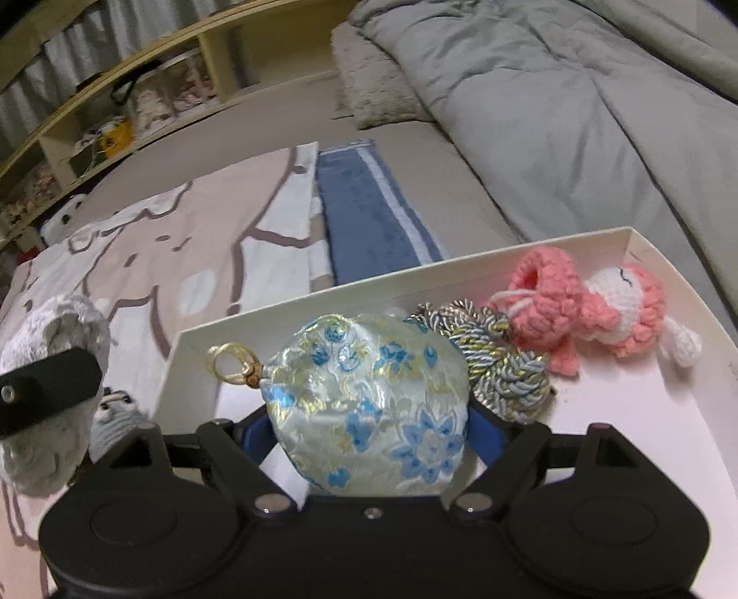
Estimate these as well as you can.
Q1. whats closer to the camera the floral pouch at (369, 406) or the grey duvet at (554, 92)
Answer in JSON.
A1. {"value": "floral pouch"}

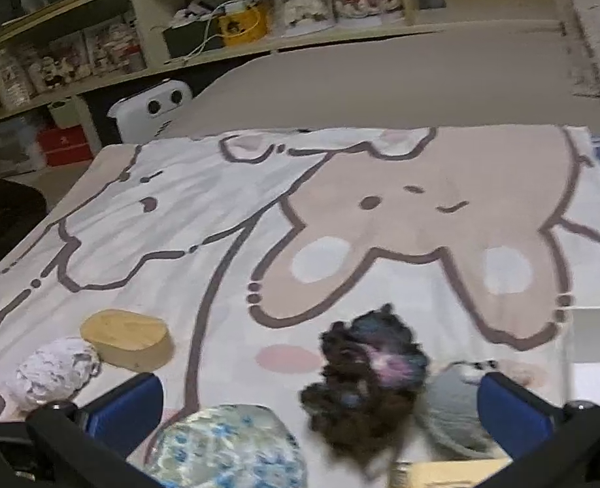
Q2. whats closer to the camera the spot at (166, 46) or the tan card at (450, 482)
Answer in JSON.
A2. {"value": "tan card at (450, 482)"}

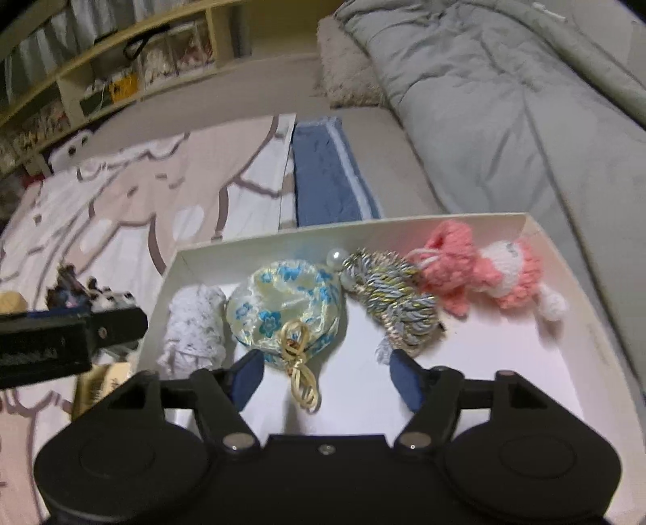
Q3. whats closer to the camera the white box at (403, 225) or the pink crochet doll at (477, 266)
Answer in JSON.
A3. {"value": "pink crochet doll"}

